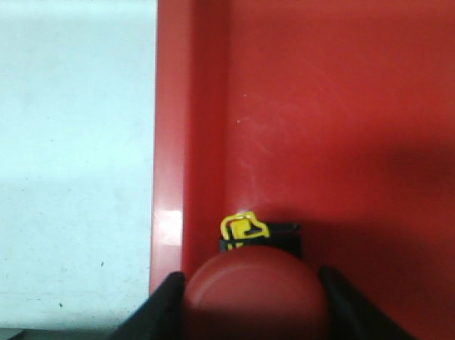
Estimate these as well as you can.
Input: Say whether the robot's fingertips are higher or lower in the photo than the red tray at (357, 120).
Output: Lower
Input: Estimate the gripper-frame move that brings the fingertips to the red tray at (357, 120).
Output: 42 mm to the right / 37 mm up / 78 mm forward
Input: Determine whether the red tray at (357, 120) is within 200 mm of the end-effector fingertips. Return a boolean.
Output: True
